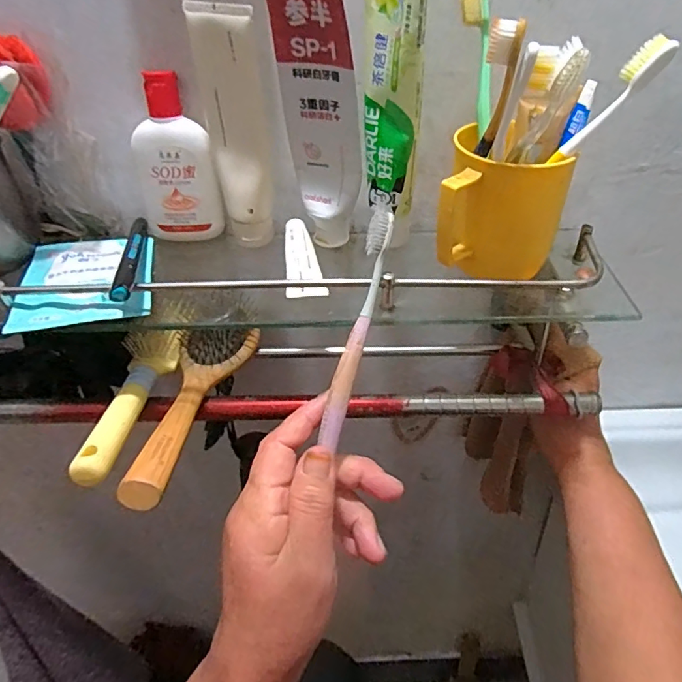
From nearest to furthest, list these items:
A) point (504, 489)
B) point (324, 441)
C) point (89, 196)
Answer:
point (324, 441) → point (89, 196) → point (504, 489)

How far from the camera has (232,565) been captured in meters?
0.291

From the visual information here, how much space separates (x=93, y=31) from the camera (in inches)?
13.70

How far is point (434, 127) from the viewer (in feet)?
1.227

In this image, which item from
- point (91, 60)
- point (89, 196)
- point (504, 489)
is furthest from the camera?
point (504, 489)

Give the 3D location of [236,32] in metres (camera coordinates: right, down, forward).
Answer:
(-0.066, -0.197, 0.302)

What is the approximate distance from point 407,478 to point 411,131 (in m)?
0.466

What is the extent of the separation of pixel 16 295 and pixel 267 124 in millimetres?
203

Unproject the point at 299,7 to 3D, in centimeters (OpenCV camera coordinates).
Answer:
(-2.6, -21.0, 29.3)

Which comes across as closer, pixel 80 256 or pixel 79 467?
pixel 79 467

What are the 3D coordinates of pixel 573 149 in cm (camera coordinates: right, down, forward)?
(14.5, -11.9, 29.0)

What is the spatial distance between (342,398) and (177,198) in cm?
20.8

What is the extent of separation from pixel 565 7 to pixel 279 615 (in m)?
0.422

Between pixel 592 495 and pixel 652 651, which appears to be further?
pixel 592 495

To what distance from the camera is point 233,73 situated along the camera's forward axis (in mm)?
320

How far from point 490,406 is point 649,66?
0.836 ft

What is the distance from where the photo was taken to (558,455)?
0.420 m

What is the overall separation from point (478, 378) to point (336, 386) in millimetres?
270

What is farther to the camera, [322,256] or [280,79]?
[322,256]

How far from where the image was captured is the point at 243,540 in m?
0.290

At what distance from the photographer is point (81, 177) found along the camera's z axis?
0.407 metres

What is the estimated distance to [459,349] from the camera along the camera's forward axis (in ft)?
1.462

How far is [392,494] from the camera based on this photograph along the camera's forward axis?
33.0 centimetres
